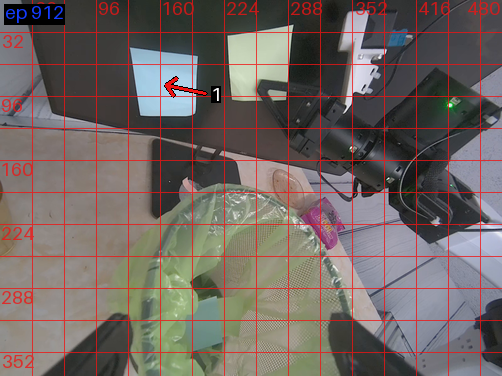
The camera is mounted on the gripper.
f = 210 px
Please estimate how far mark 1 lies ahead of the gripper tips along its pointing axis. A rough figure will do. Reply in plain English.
Mark 1: 238 millimeters.
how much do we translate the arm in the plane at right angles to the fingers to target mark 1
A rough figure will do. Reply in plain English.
Needs 70 millimeters left and 84 millimeters up to point at mark 1.
